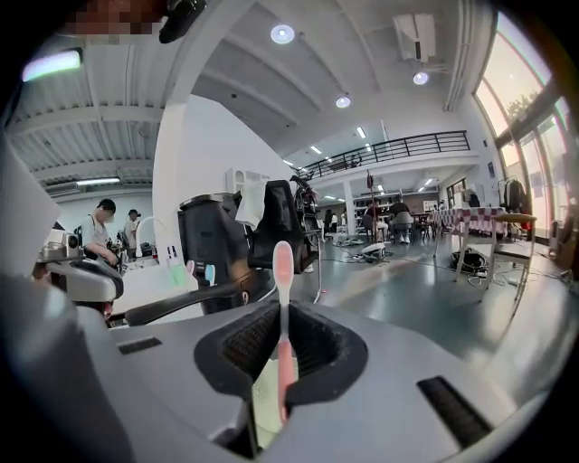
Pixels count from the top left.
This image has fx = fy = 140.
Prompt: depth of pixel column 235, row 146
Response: 2.44 meters.

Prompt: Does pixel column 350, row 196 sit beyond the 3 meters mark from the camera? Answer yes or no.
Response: Yes.

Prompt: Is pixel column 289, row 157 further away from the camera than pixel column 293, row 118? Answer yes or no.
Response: Yes.

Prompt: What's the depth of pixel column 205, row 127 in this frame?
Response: 1.94 meters.

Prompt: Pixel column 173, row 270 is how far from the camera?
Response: 0.52 meters.

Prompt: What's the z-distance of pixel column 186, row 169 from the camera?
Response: 1.75 meters.

